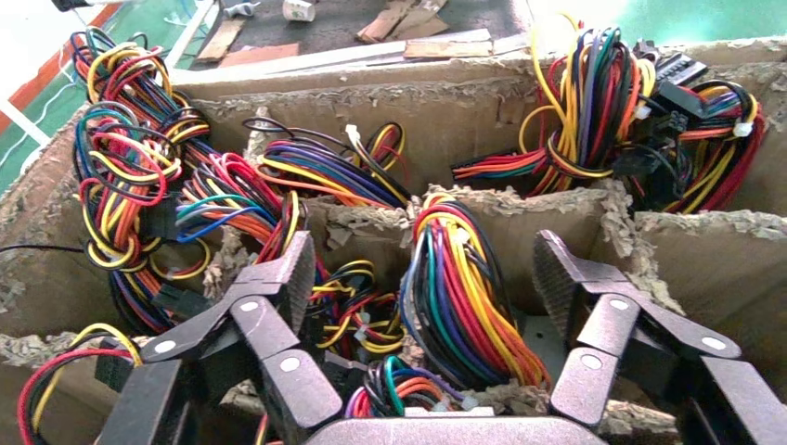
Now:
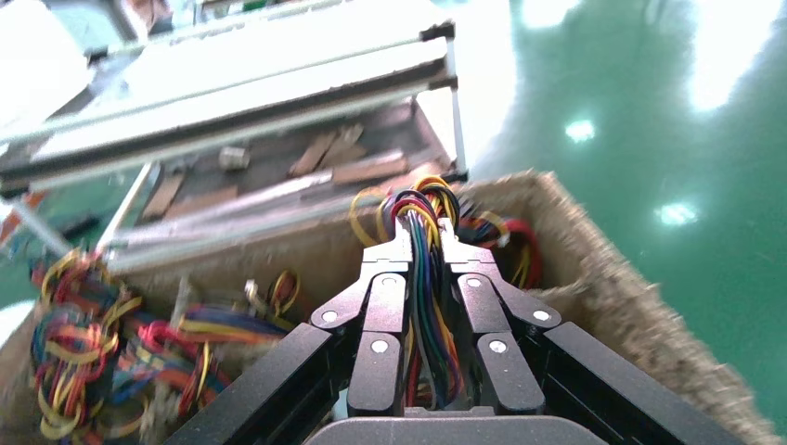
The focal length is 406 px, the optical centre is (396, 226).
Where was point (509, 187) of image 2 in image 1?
[743, 56]
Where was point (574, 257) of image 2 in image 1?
out of view
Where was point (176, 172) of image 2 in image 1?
[235, 16]
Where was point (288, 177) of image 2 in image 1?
[355, 42]
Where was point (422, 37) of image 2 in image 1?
out of view
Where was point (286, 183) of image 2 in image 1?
[353, 48]
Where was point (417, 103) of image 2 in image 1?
out of view
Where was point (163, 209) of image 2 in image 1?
[220, 55]
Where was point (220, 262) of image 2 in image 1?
[310, 95]
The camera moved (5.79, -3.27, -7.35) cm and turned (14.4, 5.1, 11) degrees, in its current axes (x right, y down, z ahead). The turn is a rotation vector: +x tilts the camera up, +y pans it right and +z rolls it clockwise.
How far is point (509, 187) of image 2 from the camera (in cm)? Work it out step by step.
In image 1: (743, 56)
Lens distortion: small
With the camera's turn undone = (743, 56) rotated by (-14.4, -5.1, -11) degrees = (637, 123)
Disparity in x = 637 - 509 = 128 px
Pixels from centre = 637 - 396 = 241 px
Depth = (focal length × move right - pixels from centre × move ahead) / disparity = (406 × 5.79 - 241 × (-7.35)) / 128 = (2350.74 - (-1771.35)) / 128 = 4122.09 / 128 = 32.2 cm
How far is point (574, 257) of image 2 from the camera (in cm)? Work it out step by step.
In image 1: out of view, so can't triangulate
Estimated depth ≈ 27.0 cm
